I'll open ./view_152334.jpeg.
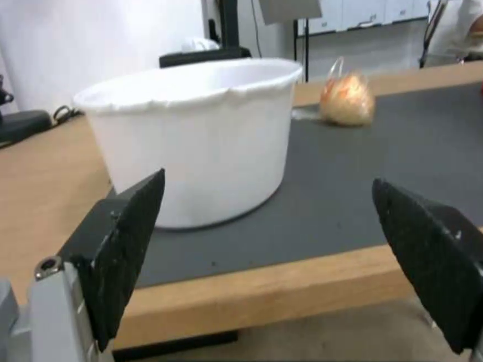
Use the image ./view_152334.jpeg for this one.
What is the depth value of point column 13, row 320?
Around 7.3 cm

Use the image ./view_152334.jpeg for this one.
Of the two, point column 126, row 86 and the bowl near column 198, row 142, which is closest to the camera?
The bowl near column 198, row 142

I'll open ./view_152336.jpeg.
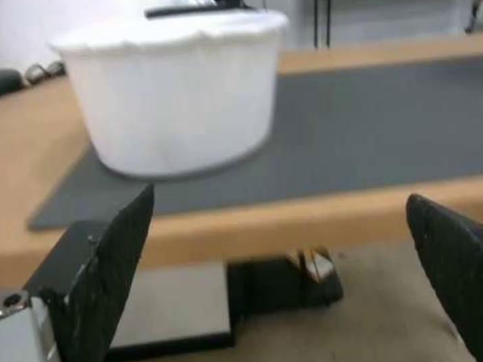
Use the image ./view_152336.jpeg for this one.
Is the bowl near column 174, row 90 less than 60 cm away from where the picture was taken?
Yes

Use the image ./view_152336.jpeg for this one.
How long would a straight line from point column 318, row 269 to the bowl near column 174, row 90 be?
Around 117.5 cm

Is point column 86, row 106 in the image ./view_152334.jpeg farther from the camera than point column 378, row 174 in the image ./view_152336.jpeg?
No

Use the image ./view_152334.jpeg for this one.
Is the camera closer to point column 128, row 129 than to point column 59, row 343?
No

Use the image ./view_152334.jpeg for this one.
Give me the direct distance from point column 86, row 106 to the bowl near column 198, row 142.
Around 9.1 cm

